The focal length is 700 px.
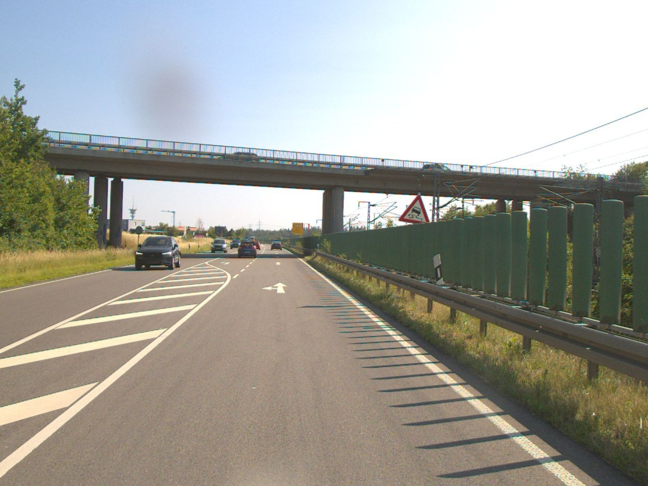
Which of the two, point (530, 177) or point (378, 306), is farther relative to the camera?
point (530, 177)

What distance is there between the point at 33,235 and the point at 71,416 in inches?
1396

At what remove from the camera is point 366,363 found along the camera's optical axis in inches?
346

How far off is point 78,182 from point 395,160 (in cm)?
3035

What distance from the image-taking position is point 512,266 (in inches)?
406

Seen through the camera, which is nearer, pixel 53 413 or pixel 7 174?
pixel 53 413

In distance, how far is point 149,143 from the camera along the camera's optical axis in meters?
57.5

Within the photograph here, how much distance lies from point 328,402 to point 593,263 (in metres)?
3.39

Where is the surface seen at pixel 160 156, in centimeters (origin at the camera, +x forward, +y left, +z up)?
(5800, 1377, 698)

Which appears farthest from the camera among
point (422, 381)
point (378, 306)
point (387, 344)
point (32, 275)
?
point (32, 275)

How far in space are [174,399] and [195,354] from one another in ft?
8.45

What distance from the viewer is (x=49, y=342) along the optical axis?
32.6 feet

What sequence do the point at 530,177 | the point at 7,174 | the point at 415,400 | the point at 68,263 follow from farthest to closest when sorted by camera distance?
the point at 530,177 → the point at 68,263 → the point at 7,174 → the point at 415,400

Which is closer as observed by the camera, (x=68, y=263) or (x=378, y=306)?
(x=378, y=306)

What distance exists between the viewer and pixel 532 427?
5.94 metres

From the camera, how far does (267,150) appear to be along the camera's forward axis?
207ft

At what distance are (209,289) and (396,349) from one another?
477 inches

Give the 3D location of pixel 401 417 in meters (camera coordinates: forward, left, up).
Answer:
(6.15, -0.68, -1.46)

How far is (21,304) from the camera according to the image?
15.5 metres

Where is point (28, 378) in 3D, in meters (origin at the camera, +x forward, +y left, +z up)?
(7.41, 3.19, -1.39)

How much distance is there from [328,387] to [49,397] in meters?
2.79

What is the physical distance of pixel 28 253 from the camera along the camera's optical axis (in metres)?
35.8

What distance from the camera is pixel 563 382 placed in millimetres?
7462
